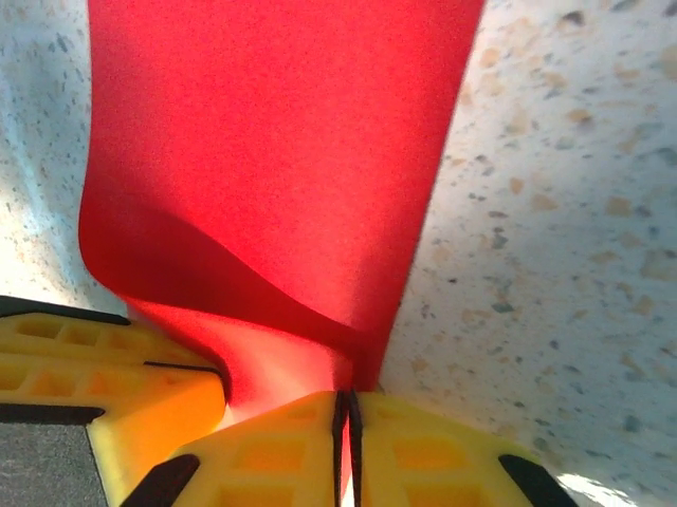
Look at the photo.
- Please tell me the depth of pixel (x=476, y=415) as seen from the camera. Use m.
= 0.081
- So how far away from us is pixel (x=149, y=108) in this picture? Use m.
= 0.099
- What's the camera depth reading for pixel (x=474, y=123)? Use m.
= 0.062
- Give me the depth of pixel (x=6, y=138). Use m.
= 0.151
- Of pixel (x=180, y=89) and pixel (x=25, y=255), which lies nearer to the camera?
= pixel (x=180, y=89)
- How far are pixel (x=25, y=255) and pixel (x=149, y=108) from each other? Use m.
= 0.130
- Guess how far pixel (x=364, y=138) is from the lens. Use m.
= 0.072
